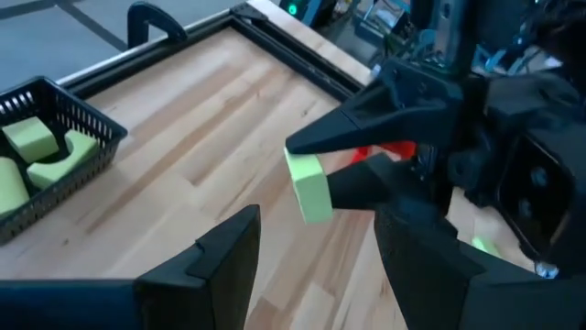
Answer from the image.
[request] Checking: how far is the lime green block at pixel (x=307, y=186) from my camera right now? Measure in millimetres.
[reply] ~141 mm
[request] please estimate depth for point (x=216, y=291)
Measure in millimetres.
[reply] ~61 mm
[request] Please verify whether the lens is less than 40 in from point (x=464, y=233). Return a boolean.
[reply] true
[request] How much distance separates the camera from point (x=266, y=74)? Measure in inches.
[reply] ~21.8 in
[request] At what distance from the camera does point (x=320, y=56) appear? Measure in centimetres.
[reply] ~60.9 cm
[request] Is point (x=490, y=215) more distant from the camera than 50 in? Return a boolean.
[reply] false
